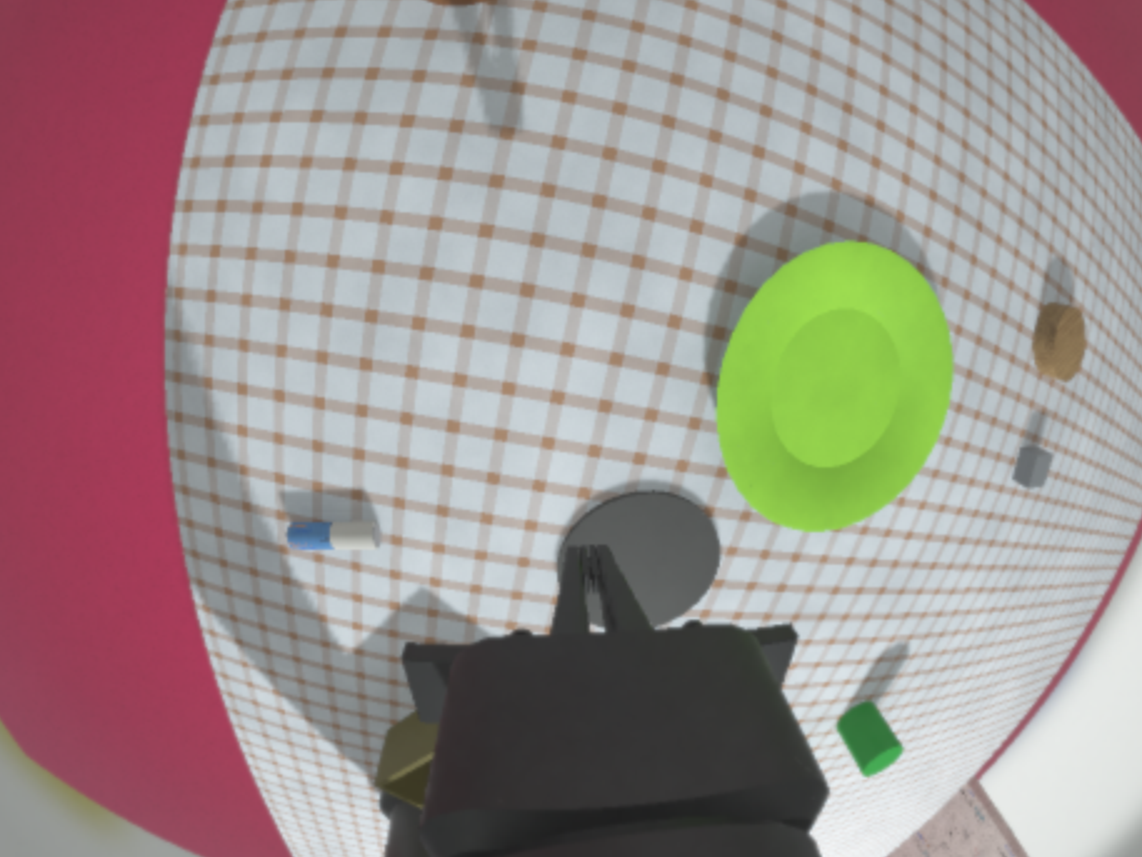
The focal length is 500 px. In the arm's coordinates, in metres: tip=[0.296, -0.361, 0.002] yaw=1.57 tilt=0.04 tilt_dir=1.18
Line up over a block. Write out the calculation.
Block: at (1033, 468)
Where the gripper would land: (567, 452)
Gap right in the picture ~ 0.337 m
Gap up in the picture ~ -0.022 m
Picture right, in the arm's axes = (cos(yaw), sin(yaw)) = (cos(1.57), sin(1.57)) = (0.001, 1.000)
Picture up, in the arm's axes = (-sin(yaw), cos(yaw)) = (-1.000, 0.001)
Move = gap right * picture right + gap up * picture up = 0.337 * (0.001, 1.000) + (-0.022) * (-1.000, 0.001) = (0.022, 0.337) m
New position = tip + move = (0.296, -0.361) + (0.022, 0.337) = (0.318, -0.024) m
Distance to move = sqrt(0.022**2 + 0.337**2) = 0.338 m
Lined up before moving (within 0.02 m)? 0.338 >= 0.02, so no
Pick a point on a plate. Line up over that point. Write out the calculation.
Plate: at (833, 386)
Where the gripper would land: (567, 452)
Gap right in the picture ~ 0.137 m
Gap up in the picture ~ 0.032 m
Picture right, in the arm's axes = (cos(yaw), sin(yaw)) = (cos(1.57), sin(1.57)) = (0.001, 1.000)
Picture up, in the arm's axes = (-sin(yaw), cos(yaw)) = (-1.000, 0.001)
Move = gap right * picture right + gap up * picture up = 0.137 * (0.001, 1.000) + 0.032 * (-1.000, 0.001) = (-0.032, 0.137) m
New position = tip + move = (0.296, -0.361) + (-0.032, 0.137) = (0.264, -0.224) m
Distance to move = sqrt((-0.032)**2 + 0.137**2) = 0.141 m
Lined up before moving (within 0.02 m)? 0.141 >= 0.02, so no
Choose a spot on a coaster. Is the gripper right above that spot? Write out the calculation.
Coaster: at (650, 550)
Where the gripper would land: (567, 452)
Gap right in the picture ~ 0.043 m
Gap up in the picture ~ -0.055 m
Picture right, in the arm's axes = (cos(yaw), sin(yaw)) = (cos(1.57), sin(1.57)) = (0.001, 1.000)
Picture up, in the arm's axes = (-sin(yaw), cos(yaw)) = (-1.000, 0.001)
Move = gap right * picture right + gap up * picture up = 0.043 * (0.001, 1.000) + (-0.055) * (-1.000, 0.001) = (0.055, 0.043) m
New position = tip + move = (0.296, -0.361) + (0.055, 0.043) = (0.351, -0.318) m
Distance to move = sqrt(0.055**2 + 0.043**2) = 0.070 m
Lined up (within 0.02 m)? 0.070 >= 0.02, so no
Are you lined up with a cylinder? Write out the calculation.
Cylinder: at (1058, 341)
Where the gripper would land: (567, 452)
Gap right in the picture ~ 0.331 m
Gap up in the picture ~ 0.072 m
Picture right, in the arm's axes = (cos(yaw), sin(yaw)) = (cos(1.57), sin(1.57)) = (0.001, 1.000)
Picture up, in the arm's axes = (-sin(yaw), cos(yaw)) = (-1.000, 0.001)
Move = gap right * picture right + gap up * picture up = 0.331 * (0.001, 1.000) + 0.072 * (-1.000, 0.001) = (-0.072, 0.331) m
New position = tip + move = (0.296, -0.361) + (-0.072, 0.331) = (0.224, -0.030) m
Distance to move = sqrt((-0.072)**2 + 0.331**2) = 0.339 m
Lined up (within 0.02 m)? 0.339 >= 0.02, so no
